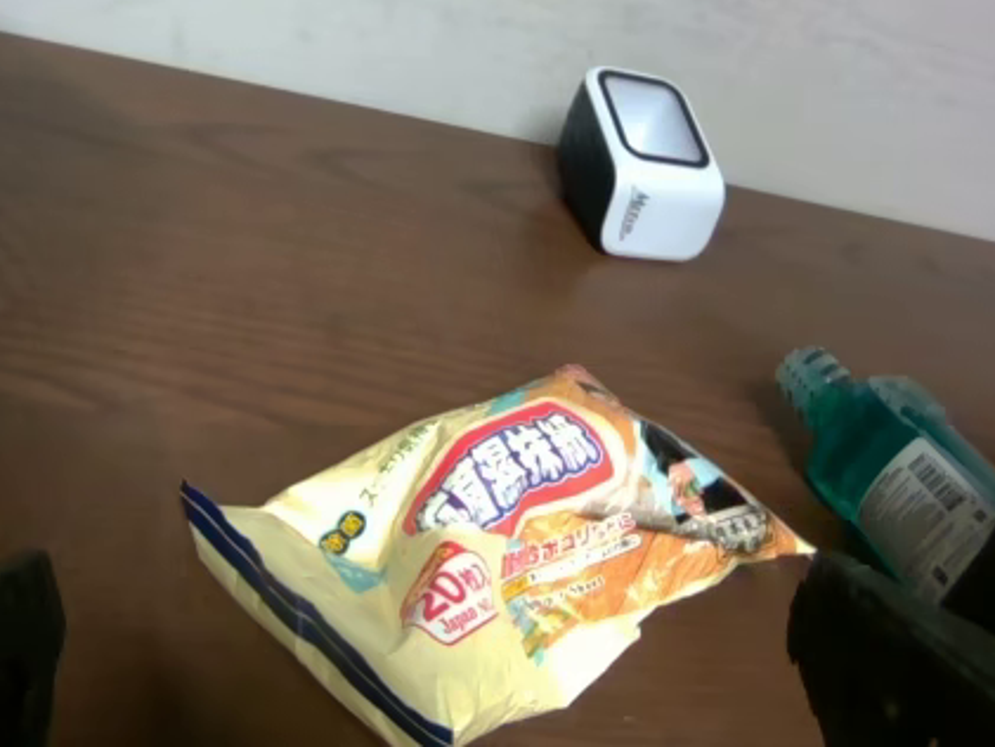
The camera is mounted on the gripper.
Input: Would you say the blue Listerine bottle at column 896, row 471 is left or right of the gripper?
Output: right
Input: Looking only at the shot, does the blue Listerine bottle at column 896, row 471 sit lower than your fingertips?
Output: no
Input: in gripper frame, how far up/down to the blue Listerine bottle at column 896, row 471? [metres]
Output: down by 0.134
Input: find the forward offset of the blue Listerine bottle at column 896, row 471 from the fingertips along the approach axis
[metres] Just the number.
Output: 0.203
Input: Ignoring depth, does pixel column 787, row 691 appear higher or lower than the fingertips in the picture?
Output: lower
